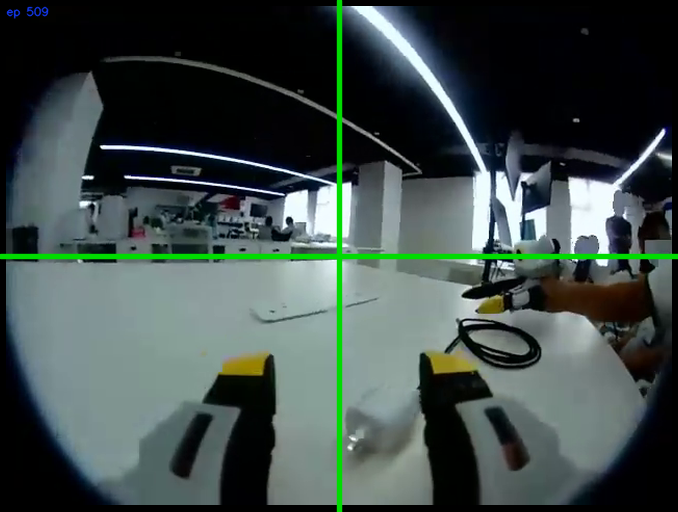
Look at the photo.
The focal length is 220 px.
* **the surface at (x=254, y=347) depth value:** 24cm
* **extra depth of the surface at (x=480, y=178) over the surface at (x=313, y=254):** 81cm
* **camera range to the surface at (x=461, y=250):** 447cm
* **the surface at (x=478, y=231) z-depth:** 420cm
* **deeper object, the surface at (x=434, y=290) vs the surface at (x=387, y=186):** the surface at (x=387, y=186)
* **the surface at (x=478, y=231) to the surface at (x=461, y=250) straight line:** 62cm
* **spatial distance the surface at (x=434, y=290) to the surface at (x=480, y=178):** 491cm
